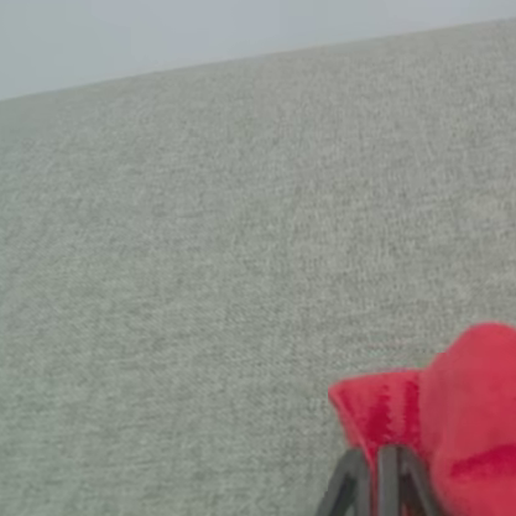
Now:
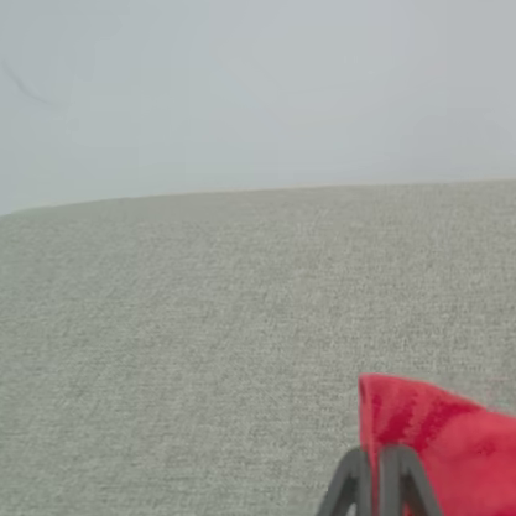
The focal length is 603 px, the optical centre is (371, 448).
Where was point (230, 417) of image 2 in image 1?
[32, 352]
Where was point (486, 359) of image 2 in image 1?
[332, 246]
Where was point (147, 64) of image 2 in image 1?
out of view
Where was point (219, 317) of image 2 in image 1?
[31, 233]
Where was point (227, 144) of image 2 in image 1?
[85, 35]
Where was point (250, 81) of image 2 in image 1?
out of view
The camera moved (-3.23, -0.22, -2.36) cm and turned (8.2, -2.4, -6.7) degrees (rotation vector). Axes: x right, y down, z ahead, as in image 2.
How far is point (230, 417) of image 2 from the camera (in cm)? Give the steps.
Match in image 1: (32, 352)
Lens distortion: small
Corrected for the turn = (32, 352) rotated by (-8.2, 2.4, 6.7) degrees = (78, 404)
Shift in x = 78 - 230 = -152 px
Pixels from centre = 78 - 371 = -293 px
Depth = (focal length × move right - pixels from centre × move ahead) / shift = (603 × (-3.23) - (-293) × (-2.36)) / (-152) = (-1947.69 - 691.48) / (-152) = -2639.17 / (-152) = 17.4 cm
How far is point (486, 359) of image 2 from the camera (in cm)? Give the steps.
Match in image 1: (332, 246)
Lens distortion: small
Corrected for the turn = (332, 246) rotated by (-8.2, 2.4, 6.7) degrees = (376, 337)
Shift in x = 376 - 486 = -110 px
Pixels from centre = 376 - 371 = 5 px
Depth = (focal length × move right - pixels from centre × move ahead) / shift = (603 × (-3.23) - 5 × (-2.36)) / (-110) = (-1947.69 - (-11.8)) / (-110) = -1935.89 / (-110) = 17.6 cm
